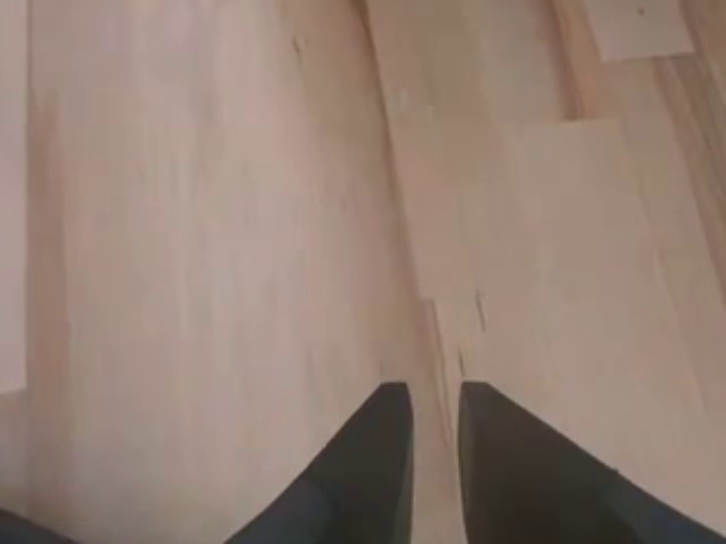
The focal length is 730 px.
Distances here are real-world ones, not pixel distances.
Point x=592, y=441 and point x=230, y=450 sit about 4.8 in from each other.
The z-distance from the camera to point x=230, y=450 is 9.6 in.
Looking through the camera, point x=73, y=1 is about 12.0 in away.
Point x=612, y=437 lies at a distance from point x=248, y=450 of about 4.9 in.
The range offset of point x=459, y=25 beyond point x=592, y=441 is 2.3 in.
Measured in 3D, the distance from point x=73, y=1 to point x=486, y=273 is 8.1 in.
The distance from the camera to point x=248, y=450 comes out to 9.6 in.
